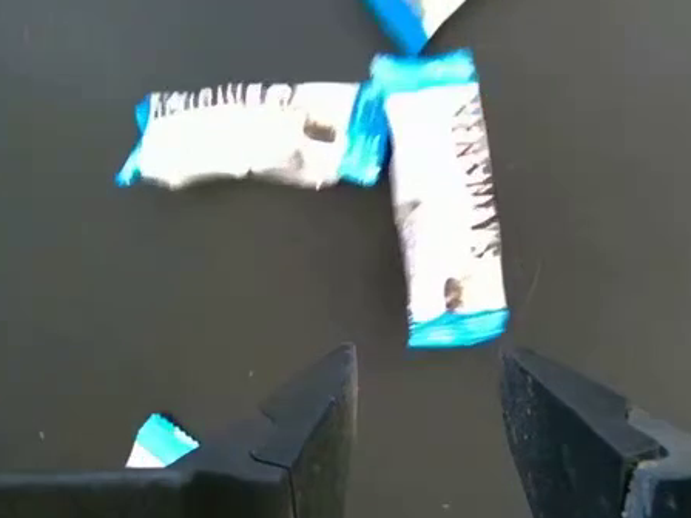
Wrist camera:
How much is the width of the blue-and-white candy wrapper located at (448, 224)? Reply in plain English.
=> Somewhere near 0.032 meters.
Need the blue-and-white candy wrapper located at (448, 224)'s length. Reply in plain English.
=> About 0.093 meters, I think.
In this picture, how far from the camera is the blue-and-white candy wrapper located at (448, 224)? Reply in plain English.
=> The depth is 0.157 meters.
